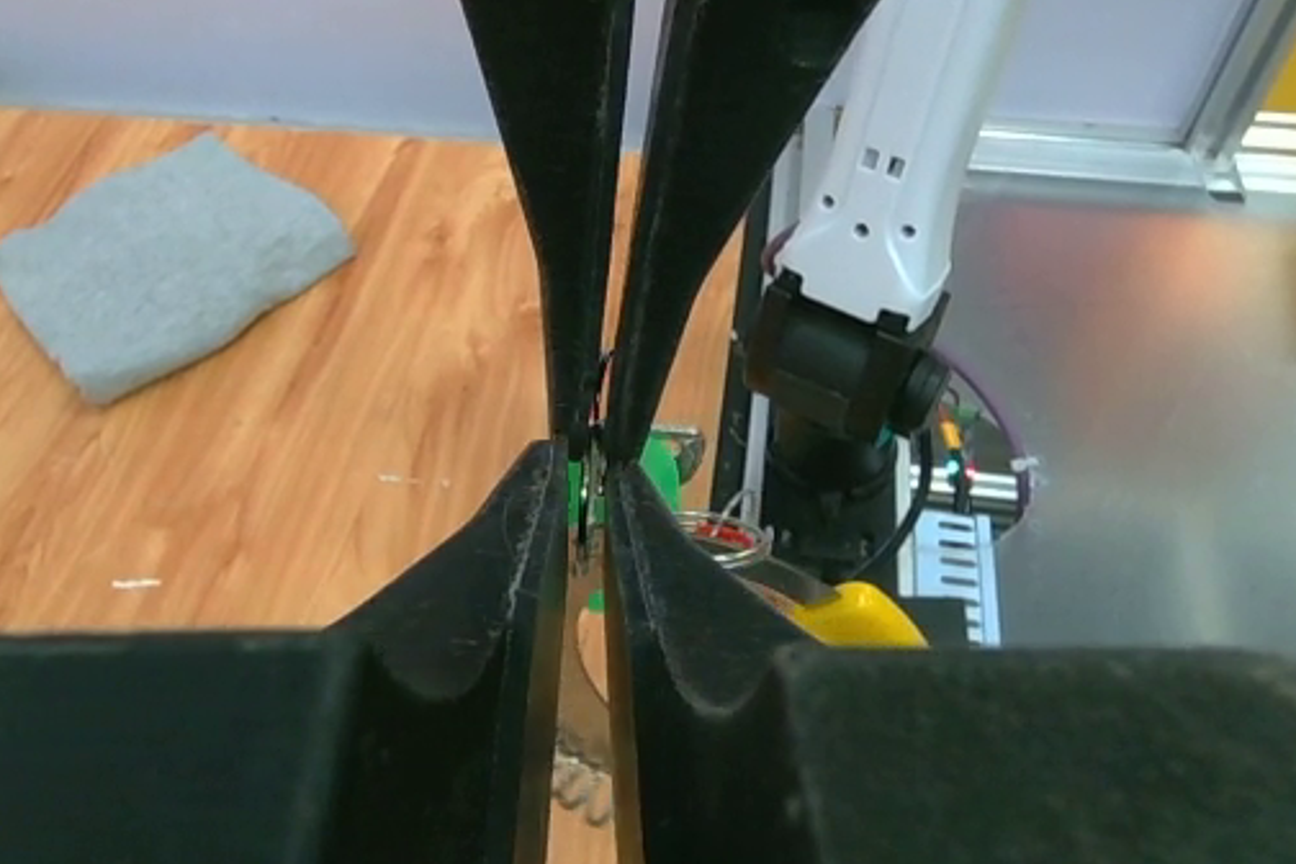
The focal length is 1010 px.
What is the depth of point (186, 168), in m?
0.719
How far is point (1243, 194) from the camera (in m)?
0.670
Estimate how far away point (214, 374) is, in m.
0.619
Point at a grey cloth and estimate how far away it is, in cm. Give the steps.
Position in the image: (153, 266)
Opposite edges: (35, 338), (291, 186)
Apparent span = √((291 − 35)² + (338 − 186)²) = 298 px
Real span ≈ 18.9 cm
Distance = focal length × real span ÷ apparent span = 1010 × 18.9 ÷ 298 = 64.1 cm
